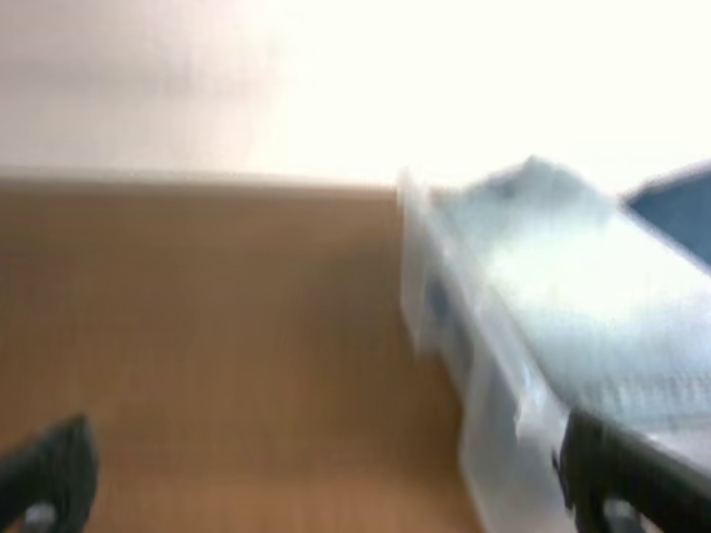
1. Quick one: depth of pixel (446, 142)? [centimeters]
62.0 cm
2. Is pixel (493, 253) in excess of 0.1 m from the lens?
Yes
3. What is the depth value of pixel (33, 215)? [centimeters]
54.2 cm
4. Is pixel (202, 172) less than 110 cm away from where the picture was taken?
Yes
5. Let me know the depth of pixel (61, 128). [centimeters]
57.5 cm
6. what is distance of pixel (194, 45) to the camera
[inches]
21.0 in
